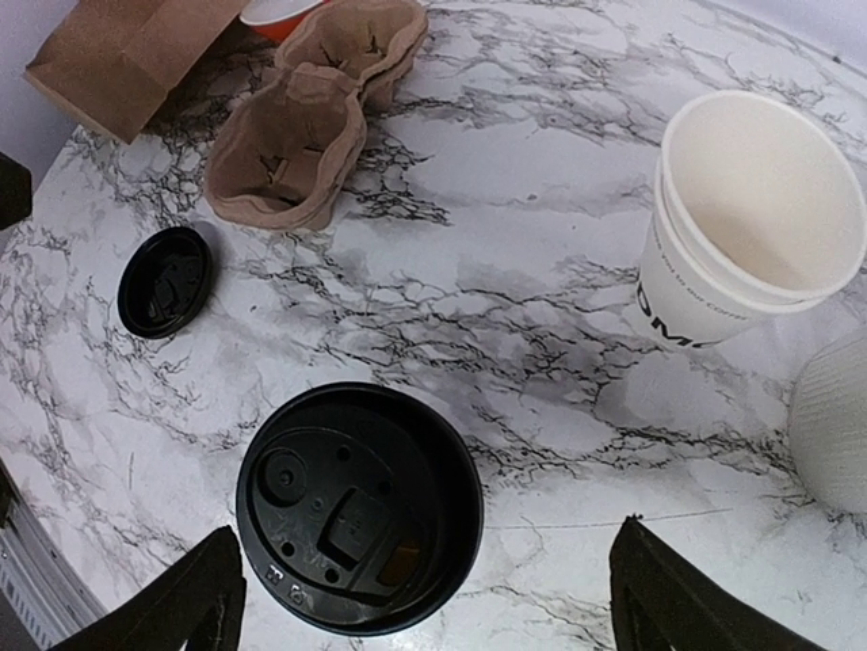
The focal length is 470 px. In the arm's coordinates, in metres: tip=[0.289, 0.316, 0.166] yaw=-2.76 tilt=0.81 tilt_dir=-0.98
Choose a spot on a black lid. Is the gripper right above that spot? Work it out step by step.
Black lid: pixel (359, 491)
Spot straight below the gripper: (451, 538)
Gap right in the picture: about -0.028 m
Gap up in the picture: about 0.013 m
Picture right, in the arm's axes = (cos(yaw), sin(yaw)) = (cos(-2.76), sin(-2.76)) = (-0.928, -0.372)
Picture up, in the arm's axes = (-sin(yaw), cos(yaw)) = (0.372, -0.928)
Move = gap right * picture right + gap up * picture up = -0.028 * (-0.928, -0.372) + 0.013 * (0.372, -0.928) = (0.031, -0.002) m
New position = tip + move = (0.289, 0.316) + (0.031, -0.002) = (0.320, 0.314) m
Distance to move = sqrt(0.031^2 + (-0.002)^2) = 0.031 m
Lined up (within 0.02 m)? 0.031 >= 0.02, so no
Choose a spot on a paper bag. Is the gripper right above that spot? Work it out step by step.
Paper bag: pixel (113, 61)
Spot straight below the gripper: (451, 538)
Gap right in the picture: about -0.261 m
Gap up in the picture: about 0.312 m
Picture right, in the arm's axes = (cos(yaw), sin(yaw)) = (cos(-2.76), sin(-2.76)) = (-0.928, -0.372)
Picture up, in the arm's axes = (-sin(yaw), cos(yaw)) = (0.372, -0.928)
Move = gap right * picture right + gap up * picture up = -0.261 * (-0.928, -0.372) + 0.312 * (0.372, -0.928) = (0.358, -0.192) m
New position = tip + move = (0.289, 0.316) + (0.358, -0.192) = (0.647, 0.124) m
Distance to move = sqrt(0.358^2 + (-0.192)^2) = 0.406 m
Lined up (within 0.02 m)? 0.406 >= 0.02, so no
